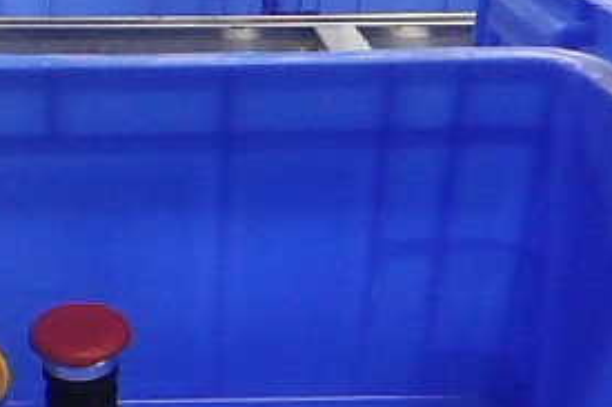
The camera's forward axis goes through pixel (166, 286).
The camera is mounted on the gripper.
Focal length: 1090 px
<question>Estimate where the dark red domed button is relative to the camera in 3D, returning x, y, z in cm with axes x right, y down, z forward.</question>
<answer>-3.1, 1.8, 39.0</answer>
